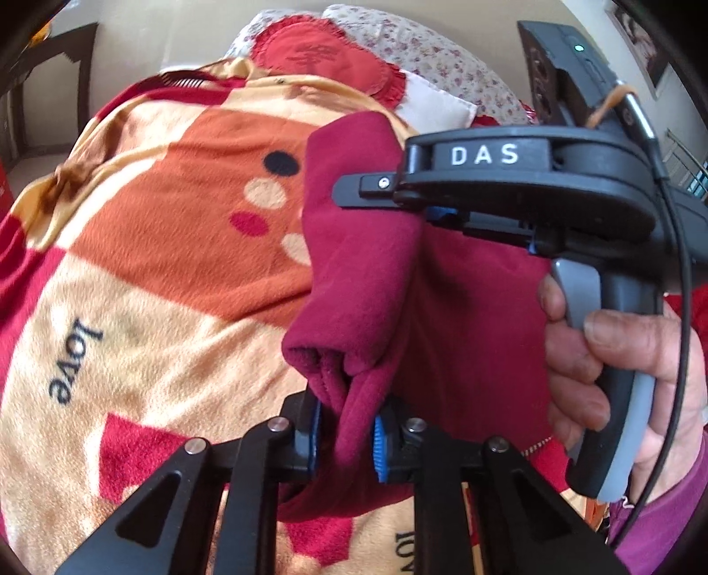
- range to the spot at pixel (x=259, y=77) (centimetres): 33
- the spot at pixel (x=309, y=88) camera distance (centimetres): 32
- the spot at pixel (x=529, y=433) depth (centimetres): 18
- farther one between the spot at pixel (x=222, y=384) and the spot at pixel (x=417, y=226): spot at pixel (x=222, y=384)
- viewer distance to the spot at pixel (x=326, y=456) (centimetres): 9
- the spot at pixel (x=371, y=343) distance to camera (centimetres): 9
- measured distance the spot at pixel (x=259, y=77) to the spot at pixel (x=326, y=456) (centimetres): 52
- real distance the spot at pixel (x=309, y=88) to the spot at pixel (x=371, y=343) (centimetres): 42
